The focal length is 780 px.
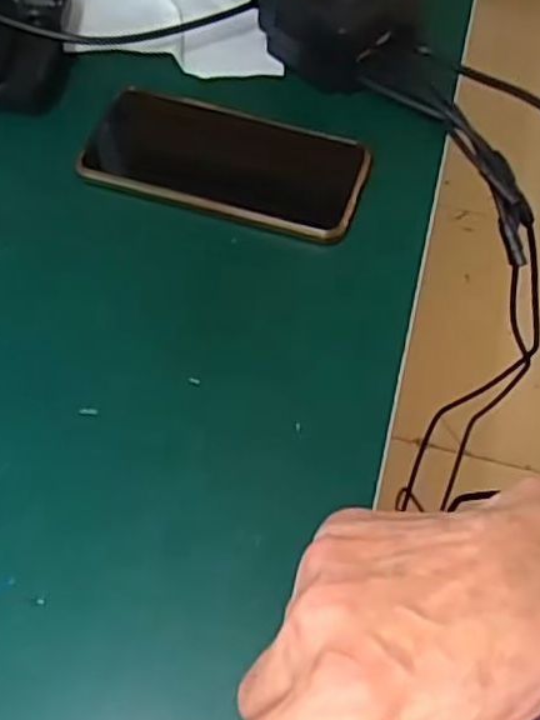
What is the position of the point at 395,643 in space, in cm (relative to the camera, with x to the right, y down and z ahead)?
(3.5, 7.8, 20.8)

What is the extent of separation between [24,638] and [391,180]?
1.054 ft

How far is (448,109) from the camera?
501 mm

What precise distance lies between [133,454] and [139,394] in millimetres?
34

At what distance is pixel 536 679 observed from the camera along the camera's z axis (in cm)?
21.0

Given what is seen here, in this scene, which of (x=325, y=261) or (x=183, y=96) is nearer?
(x=325, y=261)

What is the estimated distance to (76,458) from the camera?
0.377 m

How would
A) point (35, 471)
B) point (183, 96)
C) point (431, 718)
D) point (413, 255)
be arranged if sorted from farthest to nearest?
point (183, 96) → point (413, 255) → point (35, 471) → point (431, 718)

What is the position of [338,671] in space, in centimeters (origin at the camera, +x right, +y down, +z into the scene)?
(1.8, 8.4, 20.3)

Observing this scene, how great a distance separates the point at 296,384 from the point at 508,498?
16.5 cm

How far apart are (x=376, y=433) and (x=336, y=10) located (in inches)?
10.90

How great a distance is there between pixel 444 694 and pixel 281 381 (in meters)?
0.214

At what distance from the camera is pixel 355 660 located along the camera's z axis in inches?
8.03

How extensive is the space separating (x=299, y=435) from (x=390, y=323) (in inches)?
3.23

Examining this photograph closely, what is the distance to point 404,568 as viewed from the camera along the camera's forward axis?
8.93 inches

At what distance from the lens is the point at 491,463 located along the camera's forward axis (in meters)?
1.224

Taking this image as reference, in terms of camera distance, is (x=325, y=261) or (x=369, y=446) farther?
(x=325, y=261)

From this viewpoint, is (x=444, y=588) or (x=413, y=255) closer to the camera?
(x=444, y=588)

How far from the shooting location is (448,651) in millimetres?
208

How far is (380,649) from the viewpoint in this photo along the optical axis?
0.677ft

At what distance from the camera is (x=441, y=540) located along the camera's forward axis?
0.234 meters

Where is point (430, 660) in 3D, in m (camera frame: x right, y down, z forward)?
(0.044, 0.082, 0.206)

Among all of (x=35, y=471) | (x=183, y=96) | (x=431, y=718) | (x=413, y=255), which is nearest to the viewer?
(x=431, y=718)
